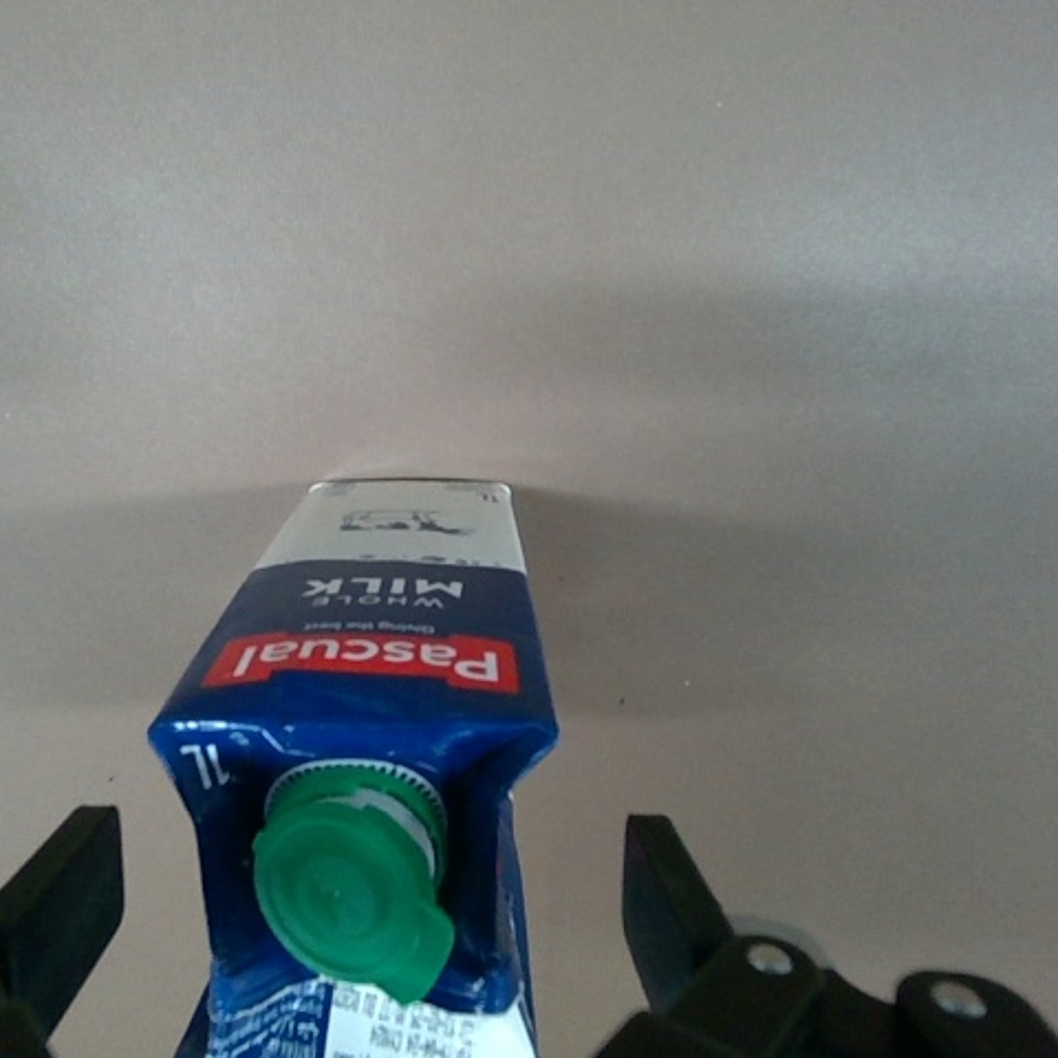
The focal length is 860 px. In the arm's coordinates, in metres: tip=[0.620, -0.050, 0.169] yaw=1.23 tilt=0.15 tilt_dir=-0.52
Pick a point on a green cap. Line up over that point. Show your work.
Green cap: pixel (349, 847)
Spot straight below the gripper: (374, 861)
Error right in the image ≈ 0.000 m
Error up in the image ≈ 0.023 m
Image right, in the arm's axes = (cos(yaw), sin(yaw)) = (cos(1.23), sin(1.23)) = (0.334, 0.942)
Image up, in the arm's axes = (-sin(yaw), cos(yaw)) = (-0.942, 0.334)
Move = error right · image right + error up · image up = 0.000 · (0.334, 0.942) + 0.023 · (-0.942, 0.334) = (-0.022, 0.008) m
Target = tip + move = (0.620, -0.050) + (-0.022, 0.008) = (0.598, -0.042) m
Distance to move = √((-0.022)² + 0.008²) = 0.023 m
Lined up before moving (within 0.02 m)? 0.023 ≥ 0.02, so no
